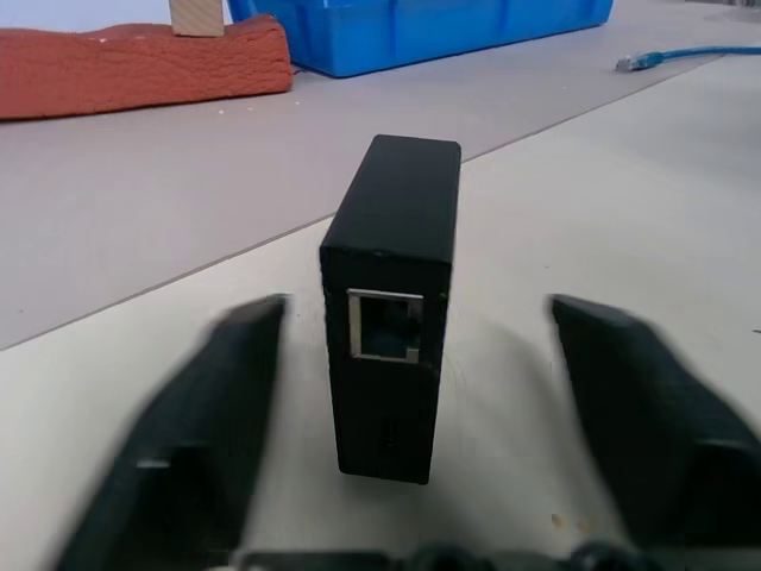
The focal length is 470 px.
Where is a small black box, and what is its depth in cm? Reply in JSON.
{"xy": [394, 303], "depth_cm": 7.4}
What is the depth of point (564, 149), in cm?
22.5
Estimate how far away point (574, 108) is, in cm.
27.3
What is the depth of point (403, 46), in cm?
35.6
